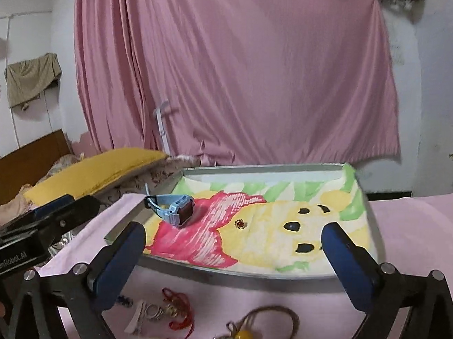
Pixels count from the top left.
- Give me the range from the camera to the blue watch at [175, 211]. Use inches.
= 11.7
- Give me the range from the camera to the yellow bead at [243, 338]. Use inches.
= 5.2
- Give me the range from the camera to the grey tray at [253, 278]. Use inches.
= 7.0
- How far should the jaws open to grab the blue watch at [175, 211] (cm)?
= 6.7
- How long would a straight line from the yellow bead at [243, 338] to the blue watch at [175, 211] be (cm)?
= 20.5
